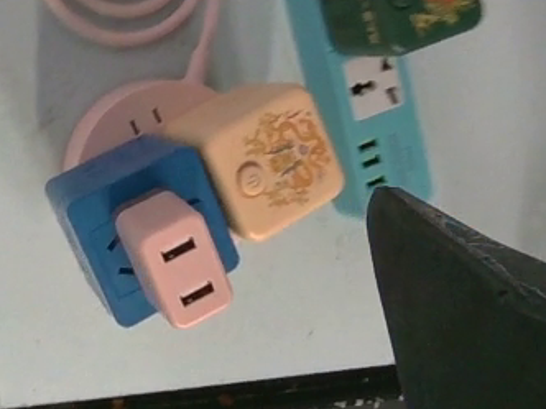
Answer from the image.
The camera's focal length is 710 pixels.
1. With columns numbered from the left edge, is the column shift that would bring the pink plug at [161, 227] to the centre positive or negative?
positive
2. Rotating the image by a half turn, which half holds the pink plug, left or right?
right
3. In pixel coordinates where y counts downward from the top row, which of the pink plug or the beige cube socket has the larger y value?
the pink plug
